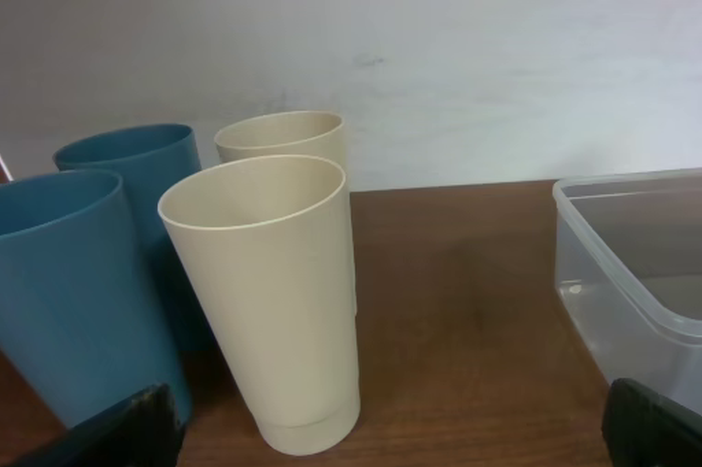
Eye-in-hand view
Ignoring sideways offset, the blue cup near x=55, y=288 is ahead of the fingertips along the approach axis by 10.9 cm.
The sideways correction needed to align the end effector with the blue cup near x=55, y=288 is 16.2 cm left.
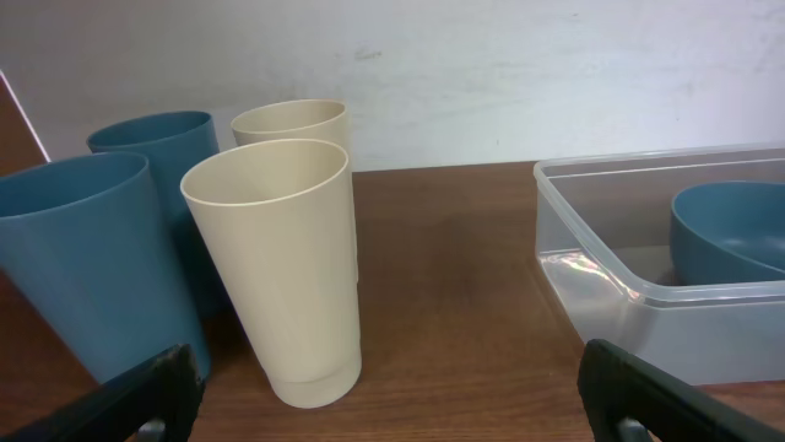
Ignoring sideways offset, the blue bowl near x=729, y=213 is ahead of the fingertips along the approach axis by 26.0 cm.
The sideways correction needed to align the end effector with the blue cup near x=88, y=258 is 16.2 cm left.
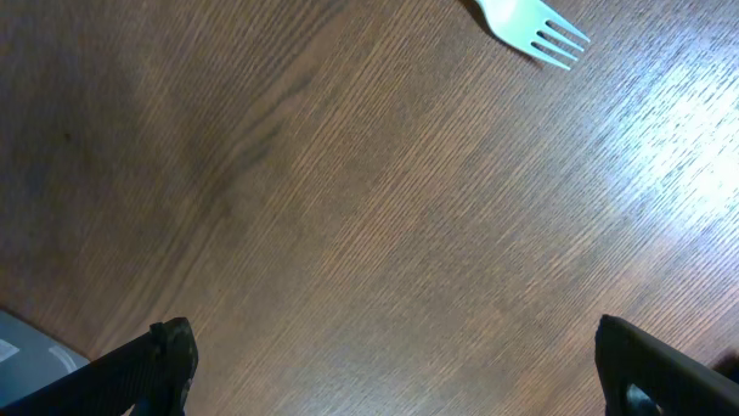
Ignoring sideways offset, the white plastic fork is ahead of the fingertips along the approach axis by 15.4 cm.
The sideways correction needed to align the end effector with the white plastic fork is 6.9 cm right.
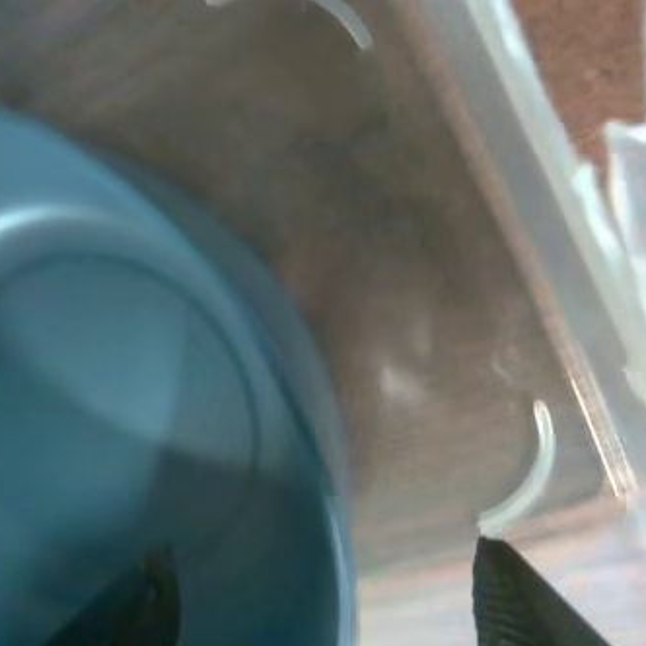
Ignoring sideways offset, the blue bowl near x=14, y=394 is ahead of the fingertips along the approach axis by 9.5 cm.
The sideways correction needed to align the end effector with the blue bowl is 9.0 cm left.
